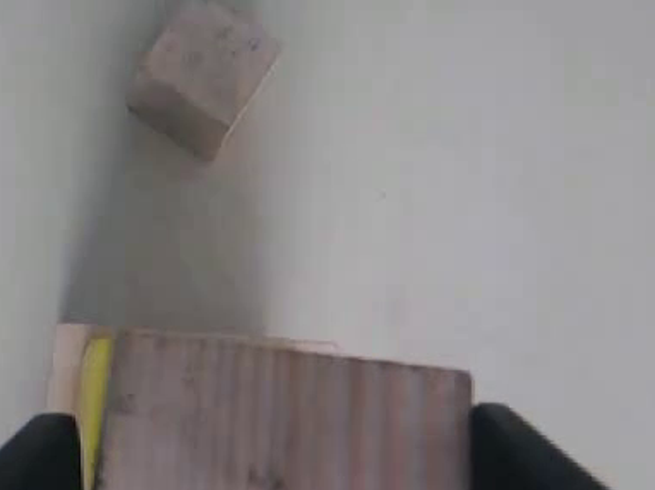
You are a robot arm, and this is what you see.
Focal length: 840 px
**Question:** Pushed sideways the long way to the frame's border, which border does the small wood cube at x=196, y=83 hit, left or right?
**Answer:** right

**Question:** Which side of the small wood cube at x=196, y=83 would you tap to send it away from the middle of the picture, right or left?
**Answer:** right

